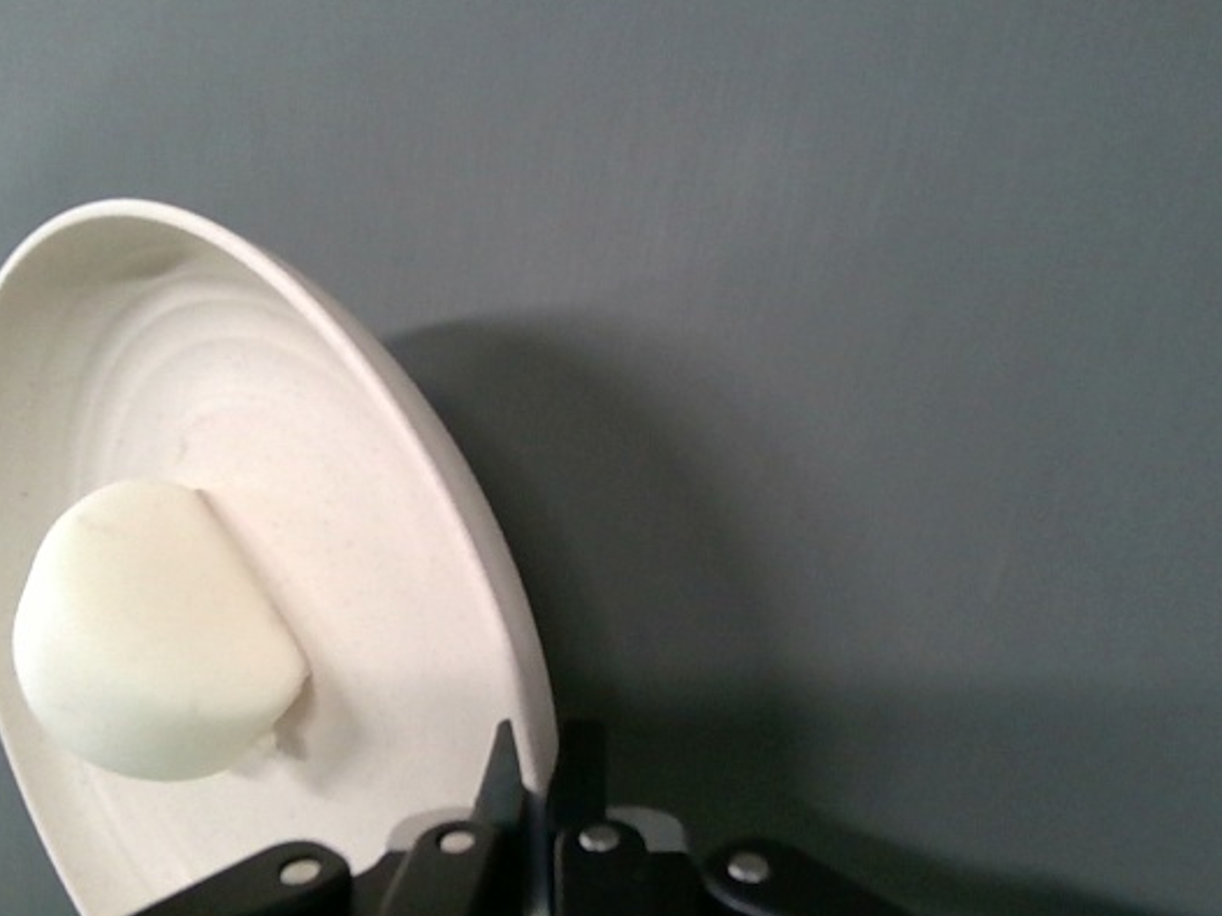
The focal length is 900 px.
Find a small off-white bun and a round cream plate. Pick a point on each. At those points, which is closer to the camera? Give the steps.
Small off-white bun: at (158, 662), depth: about 17.7 cm
Round cream plate: at (144, 344), depth: about 20.0 cm
Compare the depths: 17.7 < 20.0
Closer to the camera: small off-white bun
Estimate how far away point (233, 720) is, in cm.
18.2
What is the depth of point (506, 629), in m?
0.139
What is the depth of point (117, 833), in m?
0.235
